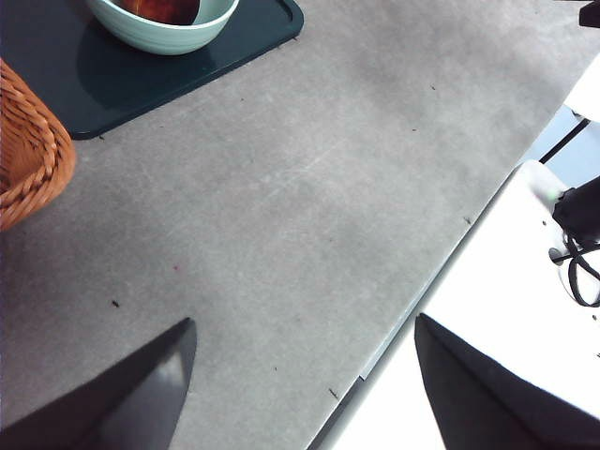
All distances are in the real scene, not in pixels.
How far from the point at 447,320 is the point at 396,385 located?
0.256ft

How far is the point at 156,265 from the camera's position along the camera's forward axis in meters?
0.288

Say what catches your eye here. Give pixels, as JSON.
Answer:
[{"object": "plum", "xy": [161, 8]}]

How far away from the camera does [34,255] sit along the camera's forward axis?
10.33 inches

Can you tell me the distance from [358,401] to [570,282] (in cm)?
27.7

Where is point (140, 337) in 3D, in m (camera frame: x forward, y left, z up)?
(0.268, 0.105, -0.070)

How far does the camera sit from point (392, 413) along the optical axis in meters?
0.313

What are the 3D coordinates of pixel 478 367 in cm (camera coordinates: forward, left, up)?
(8.9, -3.6, -3.0)

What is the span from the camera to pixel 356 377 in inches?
12.33

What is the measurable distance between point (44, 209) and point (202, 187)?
0.336 feet

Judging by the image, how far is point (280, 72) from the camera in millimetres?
398

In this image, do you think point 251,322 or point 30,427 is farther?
point 251,322

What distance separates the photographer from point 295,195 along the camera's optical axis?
13.89 inches

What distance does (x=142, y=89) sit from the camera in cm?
33.1

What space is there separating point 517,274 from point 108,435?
414 mm

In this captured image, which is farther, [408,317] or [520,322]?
[520,322]

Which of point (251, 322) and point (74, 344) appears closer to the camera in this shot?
point (74, 344)

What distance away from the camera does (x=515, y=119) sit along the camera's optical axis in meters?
0.514
